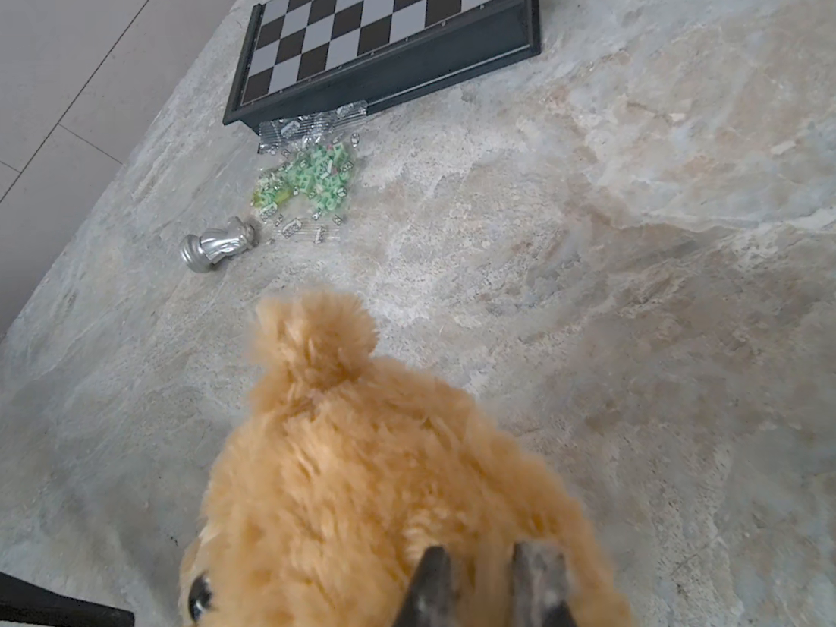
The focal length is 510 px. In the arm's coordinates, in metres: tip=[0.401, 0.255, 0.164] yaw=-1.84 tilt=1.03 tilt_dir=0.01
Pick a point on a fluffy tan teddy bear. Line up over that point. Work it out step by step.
Fluffy tan teddy bear: at (303, 486)
Spot straight below the gripper: (464, 576)
Error right in the image ≈ -0.038 m
Error up in the image ≈ 0.018 m
Image right, in the arm's axes = (cos(yaw), sin(yaw)) = (cos(-1.84), sin(-1.84)) = (-0.266, -0.964)
Image up, in the arm's axes = (-sin(yaw), cos(yaw)) = (0.964, -0.266)
Move = error right × image right + error up × image up = -0.038 × (-0.266, -0.964) + 0.018 × (0.964, -0.266) = (0.027, 0.032) m
New position = tip + move = (0.401, 0.255) + (0.027, 0.032) = (0.428, 0.287) m
Distance to move = √(0.027² + 0.032²) = 0.042 m
Lined up already (within 0.02 m)? 0.042 ≥ 0.02, so no
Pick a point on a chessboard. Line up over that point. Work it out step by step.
Chessboard: at (419, 15)
Spot straight below the gripper: (464, 576)
Error right in the image ≈ -0.077 m
Error up in the image ≈ 0.314 m
Image right, in the arm's axes = (cos(yaw), sin(yaw)) = (cos(-1.84), sin(-1.84)) = (-0.266, -0.964)
Image up, in the arm's axes = (-sin(yaw), cos(yaw)) = (0.964, -0.266)
Move = error right × image right + error up × image up = -0.077 × (-0.266, -0.964) + 0.314 × (0.964, -0.266) = (0.323, -0.009) m
New position = tip + move = (0.401, 0.255) + (0.323, -0.009) = (0.724, 0.246) m
Distance to move = √(0.323² + (-0.009)²) = 0.323 m
Lined up already (within 0.02 m)? 0.323 ≥ 0.02, so no
